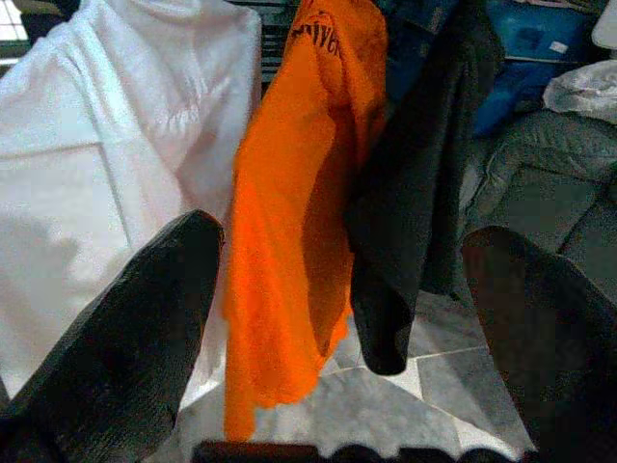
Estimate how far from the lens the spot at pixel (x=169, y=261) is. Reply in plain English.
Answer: The camera is 7.7 centimeters from the spot at pixel (x=169, y=261).
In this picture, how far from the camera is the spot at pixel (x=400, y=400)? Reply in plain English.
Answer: 83.5 centimeters.
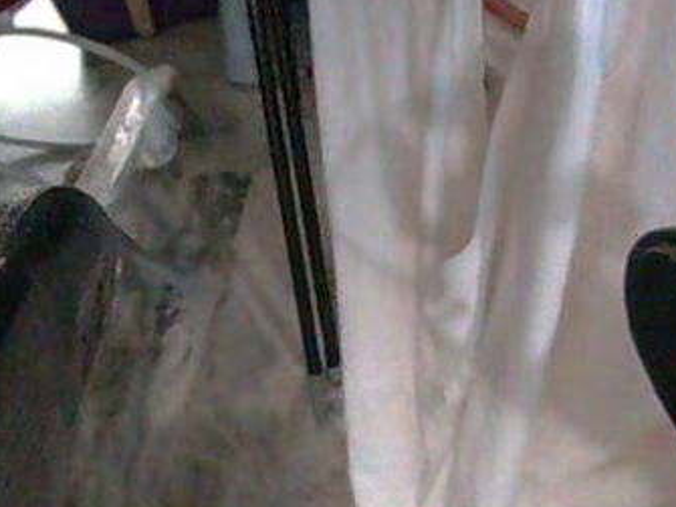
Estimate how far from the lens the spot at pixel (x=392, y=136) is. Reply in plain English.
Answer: The camera is 43.0 centimeters from the spot at pixel (x=392, y=136).
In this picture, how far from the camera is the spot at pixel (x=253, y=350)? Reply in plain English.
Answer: 99.3 centimeters.
